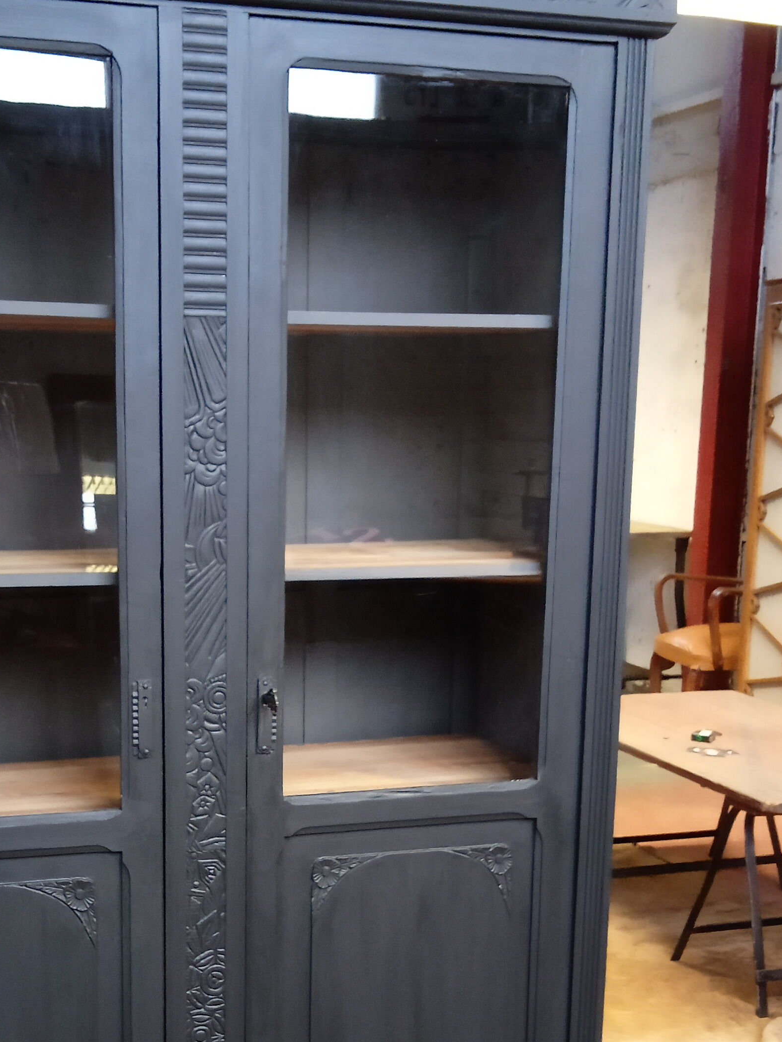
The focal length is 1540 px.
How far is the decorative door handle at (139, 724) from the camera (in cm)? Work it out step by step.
Edge pixels: (141, 679), (141, 759)
Physical size ≈ 9.2 cm
Apparent size = 759 − 679 = 80 px
Distance from the camera = focal length × physical size / apparent size = 1540 × 9.2 / 80 = 177.1 cm
